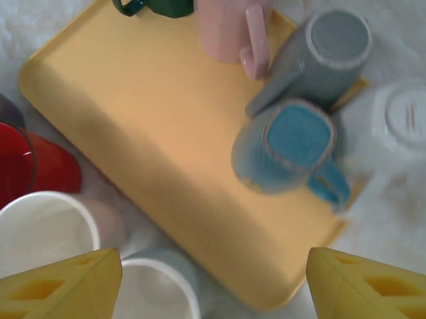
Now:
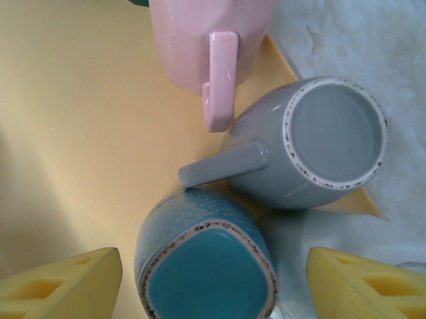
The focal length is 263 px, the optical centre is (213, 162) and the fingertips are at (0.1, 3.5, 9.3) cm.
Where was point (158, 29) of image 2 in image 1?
[206, 22]
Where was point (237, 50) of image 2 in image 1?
[263, 15]
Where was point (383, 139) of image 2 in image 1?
[367, 29]
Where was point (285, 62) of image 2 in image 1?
[288, 20]
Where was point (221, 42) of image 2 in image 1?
[253, 13]
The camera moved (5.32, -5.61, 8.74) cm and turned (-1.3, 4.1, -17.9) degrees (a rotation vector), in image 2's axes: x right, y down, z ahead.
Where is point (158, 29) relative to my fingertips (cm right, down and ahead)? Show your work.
Match in image 1: (206, 22)
Lens distortion: small
With the camera's turn undone = (206, 22) rotated by (1.3, -4.1, 17.9) degrees = (232, 16)
Disparity in x = 232 - 158 = 74 px
Pixels from centre = 232 - 213 = 19 px
Depth = (focal length * move right - pixels from centre * move ahead) / disparity = (263 * 5.32 - 19 * 8.74) / 74 = (1399.16 - 166.06) / 74 = 1233.1 / 74 = 16.7 cm
Right of the camera = (x - centre x) * depth / focal length = (158 - 213) * 16.7 / 263 = -3.5 cm
Down from the camera = (y - centre y) * depth / focal length = (29 - 162) * 16.7 / 263 = -8.4 cm
Offset = (right, down, depth) - fingertips = (-3.5, -8.4, 16.7) - (0.1, 3.5, 9.3) = (-3.6, -11.9, 7.4) cm
Between the fingers? no
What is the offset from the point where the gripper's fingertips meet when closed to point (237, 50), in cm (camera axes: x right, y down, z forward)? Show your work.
Match in image 1: (263, 15)
Lens distortion: small
With the camera's turn undone = (263, 15) rotated by (1.3, -4.1, 17.9) degrees = (288, 29)
Disparity in x = 288 - 237 = 51 px
Pixels from centre = 288 - 213 = 75 px
Depth = (focal length * move right - pixels from centre * move ahead) / disparity = (263 * 5.32 - 75 * 8.74) / 51 = (1399.16 - 655.5) / 51 = 743.66 / 51 = 14.6 cm
Right of the camera = (x - centre x) * depth / focal length = (237 - 213) * 14.6 / 263 = 1.3 cm
Down from the camera = (y - centre y) * depth / focal length = (50 - 162) * 14.6 / 263 = -6.2 cm
Offset = (right, down, depth) - fingertips = (1.3, -6.2, 14.6) - (0.1, 3.5, 9.3) = (1.2, -9.7, 5.3) cm
Between the fingers? no
